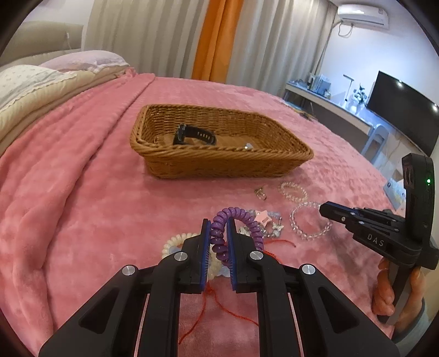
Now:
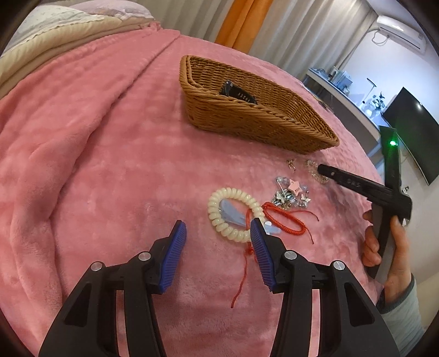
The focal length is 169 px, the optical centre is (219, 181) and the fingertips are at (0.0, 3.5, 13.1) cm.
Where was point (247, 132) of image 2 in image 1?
[208, 171]
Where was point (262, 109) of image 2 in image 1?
[215, 148]
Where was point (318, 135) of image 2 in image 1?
[284, 155]
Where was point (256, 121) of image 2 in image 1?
[210, 160]
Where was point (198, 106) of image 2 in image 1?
[150, 160]
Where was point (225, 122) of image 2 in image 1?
[182, 168]
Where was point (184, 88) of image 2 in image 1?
[132, 146]
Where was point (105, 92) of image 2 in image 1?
[77, 156]
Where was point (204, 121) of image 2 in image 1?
[161, 171]
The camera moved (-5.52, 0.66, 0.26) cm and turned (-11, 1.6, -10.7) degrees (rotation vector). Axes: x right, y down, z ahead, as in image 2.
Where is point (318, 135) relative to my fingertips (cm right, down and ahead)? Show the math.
Same point in image 1: (284, 155)
Lens distortion: too large to triangulate
Depth by eye ~ 21.3 cm
Right of the camera ~ 14.8 cm
Down from the camera ~ -6.9 cm
From the fingertips = (right, down, depth) - fingertips = (14.8, -6.9, 21.3) - (0.0, 3.5, 13.1) = (14.8, -10.4, 8.2) cm
Would closing now pinch that exact spot? no
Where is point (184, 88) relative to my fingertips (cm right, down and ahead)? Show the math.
Same point in image 1: (132, 146)
Lens distortion: too large to triangulate
Depth by eye ~ 15.0 cm
Right of the camera ~ -3.5 cm
Down from the camera ~ -9.4 cm
From the fingertips = (right, down, depth) - fingertips = (-3.5, -9.4, 15.0) - (0.0, 3.5, 13.1) = (-3.5, -12.9, 1.9) cm
Would closing now pinch that exact spot? no
